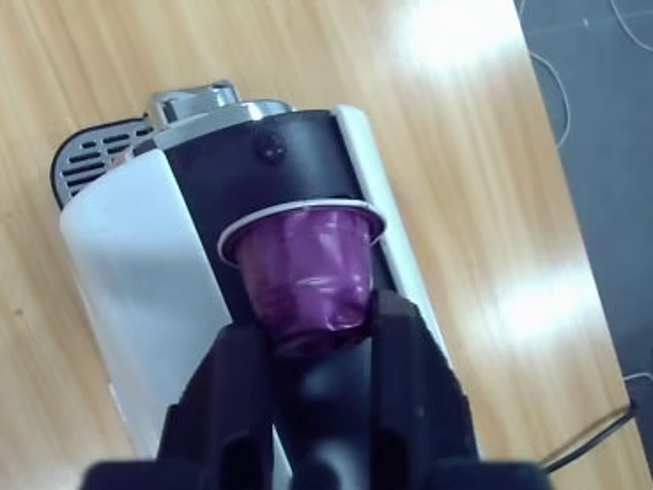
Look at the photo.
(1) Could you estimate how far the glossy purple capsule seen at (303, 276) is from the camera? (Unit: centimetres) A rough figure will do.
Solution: About 12 cm.
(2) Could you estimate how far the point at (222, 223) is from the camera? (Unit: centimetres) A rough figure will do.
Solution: About 13 cm.
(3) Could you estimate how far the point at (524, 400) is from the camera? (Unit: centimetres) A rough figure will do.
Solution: About 44 cm.
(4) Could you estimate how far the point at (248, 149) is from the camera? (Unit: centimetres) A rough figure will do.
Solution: About 13 cm.
